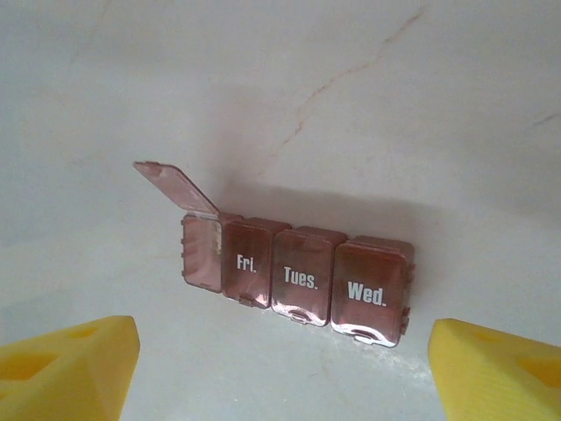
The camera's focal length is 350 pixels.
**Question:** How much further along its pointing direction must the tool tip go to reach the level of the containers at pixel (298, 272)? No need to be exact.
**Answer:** 5 cm along the approach axis.

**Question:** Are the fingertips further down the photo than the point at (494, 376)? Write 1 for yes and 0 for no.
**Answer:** 0.

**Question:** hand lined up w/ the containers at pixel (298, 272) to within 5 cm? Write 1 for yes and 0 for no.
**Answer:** 1

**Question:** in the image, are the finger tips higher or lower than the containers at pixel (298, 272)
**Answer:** The finger tips are lower in the image.

